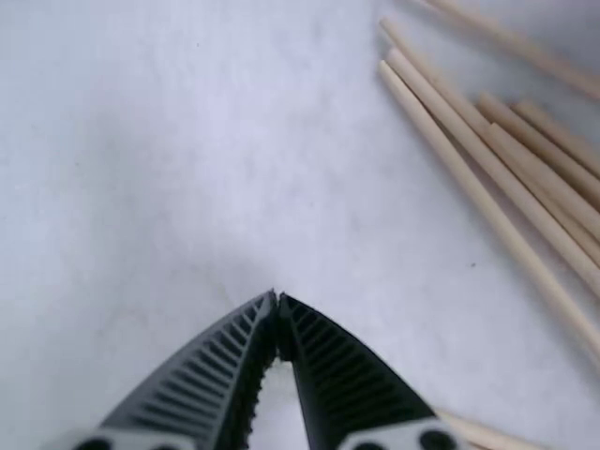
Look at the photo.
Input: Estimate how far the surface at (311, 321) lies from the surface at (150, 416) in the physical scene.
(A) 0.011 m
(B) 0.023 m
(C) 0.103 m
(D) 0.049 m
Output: (D) 0.049 m
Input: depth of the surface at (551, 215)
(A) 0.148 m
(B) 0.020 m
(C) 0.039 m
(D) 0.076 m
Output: (A) 0.148 m
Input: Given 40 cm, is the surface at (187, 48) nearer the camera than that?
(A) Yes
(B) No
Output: (A) Yes
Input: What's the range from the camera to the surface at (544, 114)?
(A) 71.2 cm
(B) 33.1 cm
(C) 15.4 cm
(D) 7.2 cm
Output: (C) 15.4 cm
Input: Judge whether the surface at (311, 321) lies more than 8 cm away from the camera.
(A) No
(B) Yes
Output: (B) Yes
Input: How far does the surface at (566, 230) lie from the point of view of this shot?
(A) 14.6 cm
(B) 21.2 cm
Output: (A) 14.6 cm
